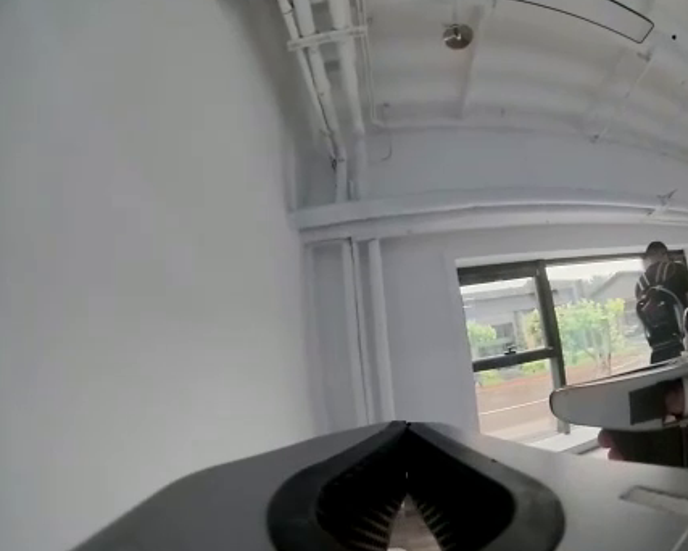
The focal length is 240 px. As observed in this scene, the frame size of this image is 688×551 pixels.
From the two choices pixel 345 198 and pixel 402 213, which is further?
pixel 345 198

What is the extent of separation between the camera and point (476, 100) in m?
1.803

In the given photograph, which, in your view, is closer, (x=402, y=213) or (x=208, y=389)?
(x=208, y=389)

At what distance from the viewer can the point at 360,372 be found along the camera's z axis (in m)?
1.482

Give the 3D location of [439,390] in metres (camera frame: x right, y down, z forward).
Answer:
(0.640, 0.804, 1.470)

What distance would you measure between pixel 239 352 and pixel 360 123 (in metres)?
1.632

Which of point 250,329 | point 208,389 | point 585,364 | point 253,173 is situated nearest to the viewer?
point 208,389

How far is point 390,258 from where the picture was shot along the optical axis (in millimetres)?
1820

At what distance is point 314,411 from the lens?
4.710ft

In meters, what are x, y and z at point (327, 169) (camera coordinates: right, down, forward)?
(-0.159, -0.913, 2.085)

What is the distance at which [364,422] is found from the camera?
137.9 centimetres

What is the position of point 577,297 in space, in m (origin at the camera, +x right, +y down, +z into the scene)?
(2.155, 0.145, 1.607)

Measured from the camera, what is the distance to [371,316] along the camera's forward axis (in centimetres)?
160.8

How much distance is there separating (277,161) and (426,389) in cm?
180.7

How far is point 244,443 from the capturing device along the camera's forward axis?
77.1 cm

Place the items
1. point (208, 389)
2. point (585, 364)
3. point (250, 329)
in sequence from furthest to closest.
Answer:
1. point (585, 364)
2. point (250, 329)
3. point (208, 389)

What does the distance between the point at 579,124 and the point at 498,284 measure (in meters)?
2.065

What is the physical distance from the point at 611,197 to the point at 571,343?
1.323 meters

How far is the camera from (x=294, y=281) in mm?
1569

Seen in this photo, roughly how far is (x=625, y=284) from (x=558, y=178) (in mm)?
1418

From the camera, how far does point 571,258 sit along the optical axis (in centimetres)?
168.6

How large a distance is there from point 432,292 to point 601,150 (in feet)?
8.333

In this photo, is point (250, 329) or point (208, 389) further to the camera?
point (250, 329)
